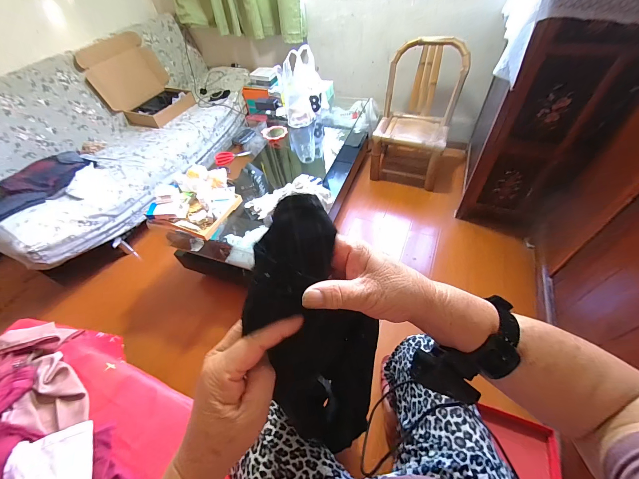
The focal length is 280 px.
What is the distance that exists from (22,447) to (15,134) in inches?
67.16

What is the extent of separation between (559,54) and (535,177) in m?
0.52

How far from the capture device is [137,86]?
201.0 cm

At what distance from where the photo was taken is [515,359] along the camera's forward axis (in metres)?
0.24

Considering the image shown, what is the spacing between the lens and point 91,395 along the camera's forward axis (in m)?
0.65

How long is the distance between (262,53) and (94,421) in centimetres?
246.4

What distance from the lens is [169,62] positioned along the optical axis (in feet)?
7.26

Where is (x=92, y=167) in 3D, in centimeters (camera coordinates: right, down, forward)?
(-128.1, -40.6, 156.4)

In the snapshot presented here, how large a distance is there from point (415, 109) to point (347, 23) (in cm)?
70.6

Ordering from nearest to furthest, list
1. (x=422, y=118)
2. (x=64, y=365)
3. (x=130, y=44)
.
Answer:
(x=64, y=365) → (x=422, y=118) → (x=130, y=44)

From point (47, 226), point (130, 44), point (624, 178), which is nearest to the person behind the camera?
point (624, 178)

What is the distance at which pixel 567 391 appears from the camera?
0.23m

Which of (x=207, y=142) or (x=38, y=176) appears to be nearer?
(x=38, y=176)

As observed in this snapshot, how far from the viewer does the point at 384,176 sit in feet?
6.36

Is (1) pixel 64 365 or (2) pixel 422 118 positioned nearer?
(1) pixel 64 365

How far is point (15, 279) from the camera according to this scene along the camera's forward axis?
127.7cm

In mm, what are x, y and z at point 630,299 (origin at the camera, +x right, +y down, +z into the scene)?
(891, 172, 793)

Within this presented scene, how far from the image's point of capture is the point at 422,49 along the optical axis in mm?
1558

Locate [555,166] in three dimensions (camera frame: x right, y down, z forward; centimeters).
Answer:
(96.8, -29.7, 113.2)

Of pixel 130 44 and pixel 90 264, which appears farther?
pixel 130 44

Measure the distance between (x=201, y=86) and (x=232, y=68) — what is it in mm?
294

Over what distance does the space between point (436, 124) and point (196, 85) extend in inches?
75.52

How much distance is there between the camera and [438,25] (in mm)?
1549
